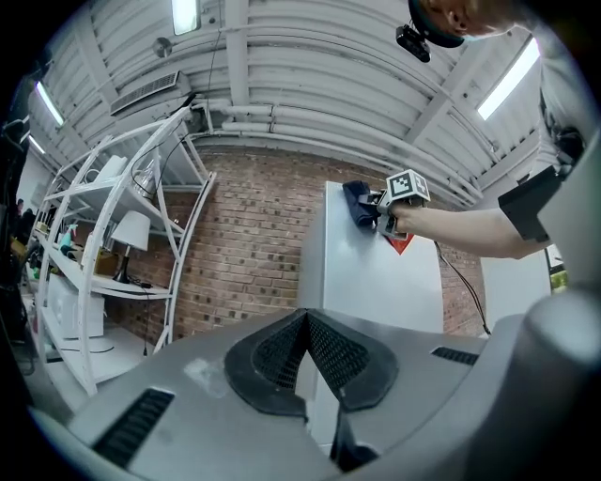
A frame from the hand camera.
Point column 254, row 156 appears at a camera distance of 1.27 meters.
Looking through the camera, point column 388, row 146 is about 1.24 meters away.
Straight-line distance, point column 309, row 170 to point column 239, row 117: 0.87 meters.
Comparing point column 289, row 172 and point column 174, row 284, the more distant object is point column 289, row 172.
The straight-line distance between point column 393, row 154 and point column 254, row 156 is 1.46 meters.
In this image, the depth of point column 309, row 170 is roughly 1.31 meters.
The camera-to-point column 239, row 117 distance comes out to 1.05 meters.
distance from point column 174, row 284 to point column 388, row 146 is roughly 2.23 meters
